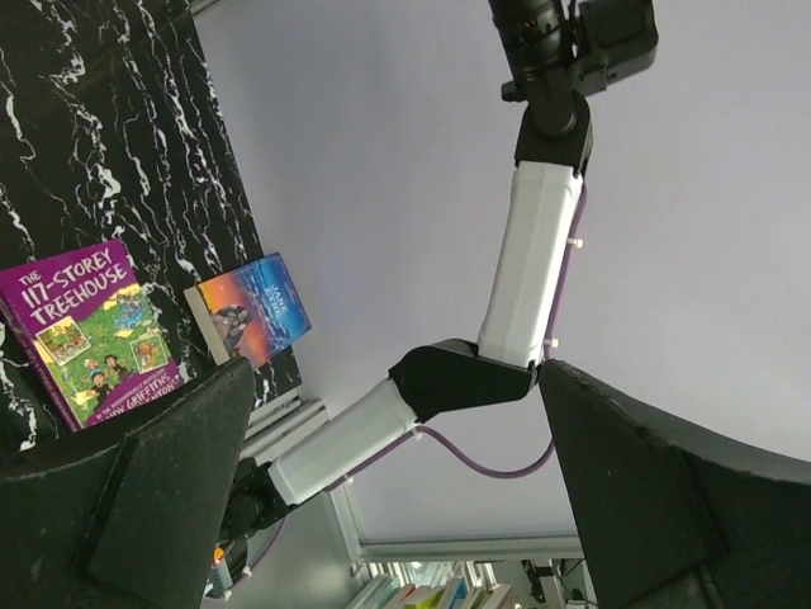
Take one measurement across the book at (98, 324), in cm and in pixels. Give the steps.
Real size ≈ 13.3 cm
Edge pixels: (29, 358), (148, 301)
Size in the image = √((148 − 29)² + (358 − 301)²) = 132 px
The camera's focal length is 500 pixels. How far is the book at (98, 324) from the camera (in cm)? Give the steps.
Distance = focal length × real size ÷ size in the image = 500 × 13.3 ÷ 132 = 50.4 cm
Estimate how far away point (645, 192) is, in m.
0.661
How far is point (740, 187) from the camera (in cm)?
62.1
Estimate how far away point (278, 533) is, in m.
0.719
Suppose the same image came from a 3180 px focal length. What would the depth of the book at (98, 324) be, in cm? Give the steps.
Distance = focal length × real size ÷ size in the image = 3180 × 13.3 ÷ 132 = 320.4 cm
